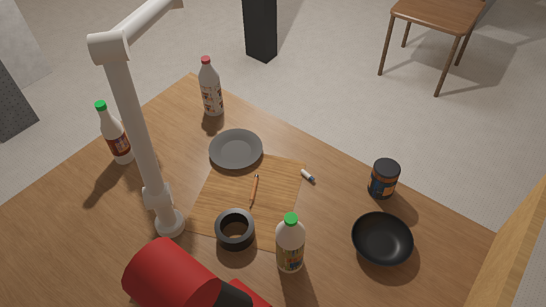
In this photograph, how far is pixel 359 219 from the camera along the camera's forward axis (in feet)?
3.47

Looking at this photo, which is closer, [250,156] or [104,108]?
[104,108]

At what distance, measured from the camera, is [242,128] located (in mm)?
1299

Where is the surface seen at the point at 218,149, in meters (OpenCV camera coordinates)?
(-0.174, -0.013, 1.259)

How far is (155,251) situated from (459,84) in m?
2.51

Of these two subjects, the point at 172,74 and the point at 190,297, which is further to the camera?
the point at 172,74

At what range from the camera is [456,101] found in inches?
95.85

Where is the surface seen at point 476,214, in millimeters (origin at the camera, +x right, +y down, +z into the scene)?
(981, 293, 1916)

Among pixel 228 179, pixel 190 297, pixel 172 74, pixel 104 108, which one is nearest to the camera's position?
pixel 190 297

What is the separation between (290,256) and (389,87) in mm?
1878

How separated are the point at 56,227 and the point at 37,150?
1.37 m

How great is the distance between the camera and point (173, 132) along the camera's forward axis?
1.33 meters

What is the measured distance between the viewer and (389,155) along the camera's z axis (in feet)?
7.10

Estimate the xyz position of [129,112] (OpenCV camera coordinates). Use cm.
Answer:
(-29.6, -8.5, 81.1)

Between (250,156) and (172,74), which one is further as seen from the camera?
(172,74)

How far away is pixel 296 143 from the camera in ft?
4.21

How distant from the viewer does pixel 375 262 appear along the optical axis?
3.252ft

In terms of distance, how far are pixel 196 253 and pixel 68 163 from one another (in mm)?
544

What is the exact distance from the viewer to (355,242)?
1025 millimetres

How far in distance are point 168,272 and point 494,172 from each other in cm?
205.1

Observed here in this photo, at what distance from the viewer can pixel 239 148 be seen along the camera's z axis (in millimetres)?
1264

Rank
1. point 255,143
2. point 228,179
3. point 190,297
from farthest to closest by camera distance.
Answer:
point 255,143, point 228,179, point 190,297

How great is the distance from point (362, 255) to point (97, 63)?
0.74 metres
